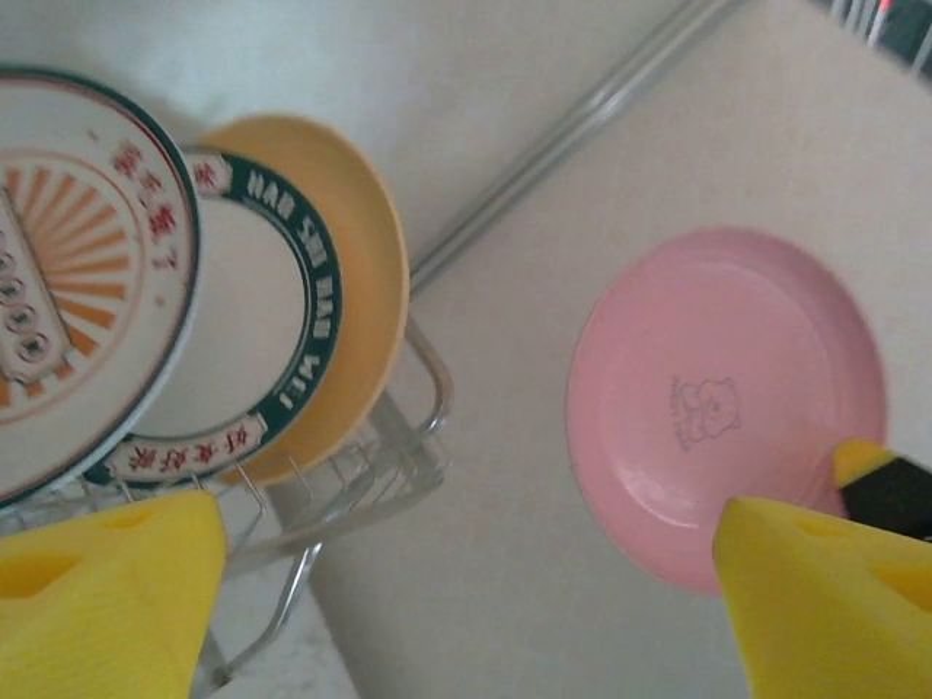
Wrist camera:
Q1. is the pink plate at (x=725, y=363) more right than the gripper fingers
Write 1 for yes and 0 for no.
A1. 1

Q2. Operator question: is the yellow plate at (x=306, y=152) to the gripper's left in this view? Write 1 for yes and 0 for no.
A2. 1

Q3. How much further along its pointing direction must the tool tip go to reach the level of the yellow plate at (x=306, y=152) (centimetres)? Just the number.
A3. 23.9

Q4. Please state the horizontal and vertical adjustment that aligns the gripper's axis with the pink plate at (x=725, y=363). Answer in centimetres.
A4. 14.8 to the right, 9.9 down

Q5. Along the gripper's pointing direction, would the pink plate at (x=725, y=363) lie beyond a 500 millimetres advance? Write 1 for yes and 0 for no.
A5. 0

